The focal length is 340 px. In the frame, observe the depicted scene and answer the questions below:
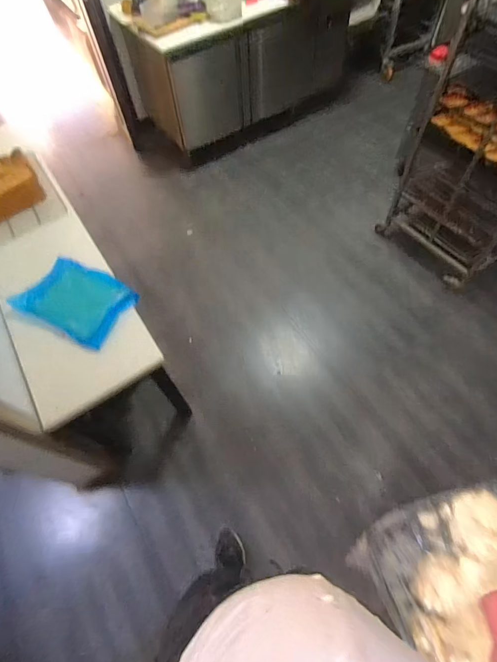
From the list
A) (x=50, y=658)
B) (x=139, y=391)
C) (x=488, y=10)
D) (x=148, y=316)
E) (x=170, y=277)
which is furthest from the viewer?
(x=170, y=277)

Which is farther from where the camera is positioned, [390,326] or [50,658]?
[390,326]

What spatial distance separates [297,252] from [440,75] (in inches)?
45.13

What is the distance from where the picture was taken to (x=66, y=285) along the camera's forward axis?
1.37 metres

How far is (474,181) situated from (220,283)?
59.59 inches

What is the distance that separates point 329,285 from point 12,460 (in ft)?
6.84

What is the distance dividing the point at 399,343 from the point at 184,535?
5.151 feet

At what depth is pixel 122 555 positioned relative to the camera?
4.729 feet

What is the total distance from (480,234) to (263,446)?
163.9 centimetres

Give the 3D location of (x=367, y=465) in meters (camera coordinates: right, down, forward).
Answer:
(0.576, 0.659, 1.649)

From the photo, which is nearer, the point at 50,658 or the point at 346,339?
the point at 50,658

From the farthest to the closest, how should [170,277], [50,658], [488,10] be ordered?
[170,277]
[488,10]
[50,658]

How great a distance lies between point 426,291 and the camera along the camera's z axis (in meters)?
2.23

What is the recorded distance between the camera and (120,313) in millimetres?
1331

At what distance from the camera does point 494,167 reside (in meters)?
1.68

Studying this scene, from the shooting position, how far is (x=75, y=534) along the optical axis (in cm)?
149.9

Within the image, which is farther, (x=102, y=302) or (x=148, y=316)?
(x=148, y=316)

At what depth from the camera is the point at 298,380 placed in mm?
1922

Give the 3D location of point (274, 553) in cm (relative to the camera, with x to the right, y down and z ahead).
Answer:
(11.0, 97.4, 144.3)

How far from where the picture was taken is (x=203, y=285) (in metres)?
2.44

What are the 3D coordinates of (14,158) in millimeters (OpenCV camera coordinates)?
(-1190, -868, 1732)

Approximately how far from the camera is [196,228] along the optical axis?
2.73 meters

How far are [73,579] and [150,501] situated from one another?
1.390 feet
